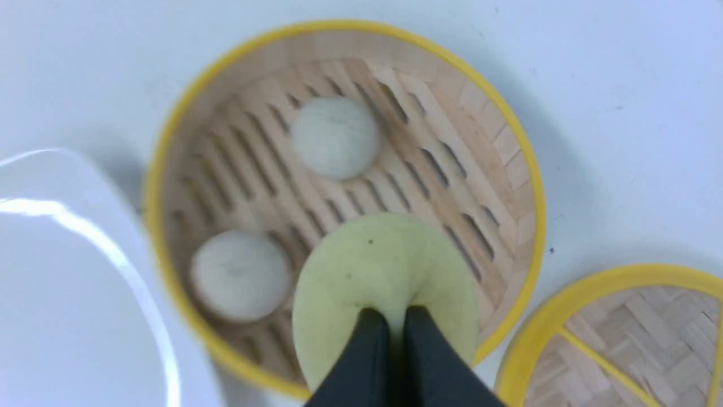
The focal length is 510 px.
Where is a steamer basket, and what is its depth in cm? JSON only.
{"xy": [453, 174], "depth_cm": 33.2}
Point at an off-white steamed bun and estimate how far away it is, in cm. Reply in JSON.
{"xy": [335, 129], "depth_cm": 29.6}
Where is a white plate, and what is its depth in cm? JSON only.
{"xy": [101, 349], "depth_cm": 31.5}
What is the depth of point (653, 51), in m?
0.395
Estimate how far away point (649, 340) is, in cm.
31.2
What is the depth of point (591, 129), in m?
0.376
